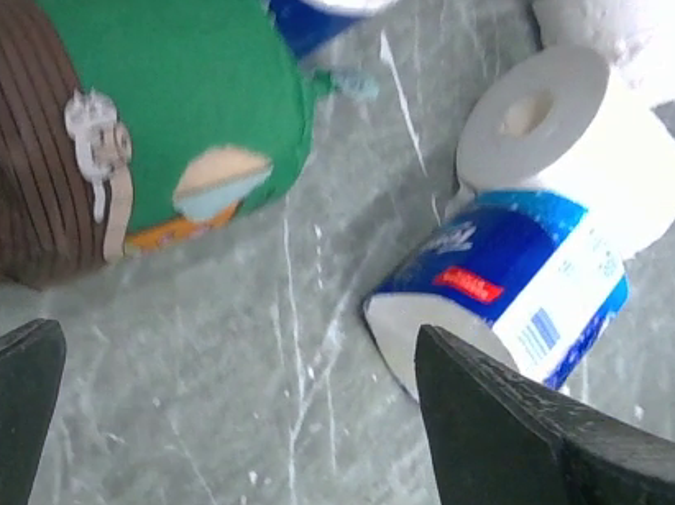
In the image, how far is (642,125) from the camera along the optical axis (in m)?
0.41

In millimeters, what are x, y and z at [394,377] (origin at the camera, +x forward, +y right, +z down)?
(415, 36, 80)

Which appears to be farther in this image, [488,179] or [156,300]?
[488,179]

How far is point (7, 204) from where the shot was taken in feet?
0.64

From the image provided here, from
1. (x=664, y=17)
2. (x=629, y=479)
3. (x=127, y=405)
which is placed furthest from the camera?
(x=664, y=17)

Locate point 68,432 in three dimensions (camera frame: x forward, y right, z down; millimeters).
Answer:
(287, -126, 84)

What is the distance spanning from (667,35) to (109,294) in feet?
1.35

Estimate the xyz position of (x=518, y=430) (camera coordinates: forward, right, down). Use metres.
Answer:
(0.100, 0.027, 0.027)

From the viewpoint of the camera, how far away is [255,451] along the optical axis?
34.9 centimetres

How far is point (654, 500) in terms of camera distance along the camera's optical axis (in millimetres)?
68

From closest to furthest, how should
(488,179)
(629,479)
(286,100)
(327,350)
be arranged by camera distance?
(629,479), (286,100), (327,350), (488,179)

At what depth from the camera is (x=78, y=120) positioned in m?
0.20

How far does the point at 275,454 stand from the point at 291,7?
0.23m

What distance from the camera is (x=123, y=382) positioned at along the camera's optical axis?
30.6cm

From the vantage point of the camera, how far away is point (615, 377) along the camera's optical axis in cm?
56.6

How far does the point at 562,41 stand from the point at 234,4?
33.6cm

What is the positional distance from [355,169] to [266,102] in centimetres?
16.3

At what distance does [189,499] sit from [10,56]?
0.758 feet

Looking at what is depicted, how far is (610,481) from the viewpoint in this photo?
76mm

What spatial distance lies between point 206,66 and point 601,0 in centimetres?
34.5

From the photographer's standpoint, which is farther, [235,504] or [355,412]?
[355,412]

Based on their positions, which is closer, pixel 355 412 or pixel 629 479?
pixel 629 479

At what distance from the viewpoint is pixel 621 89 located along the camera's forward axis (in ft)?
1.32
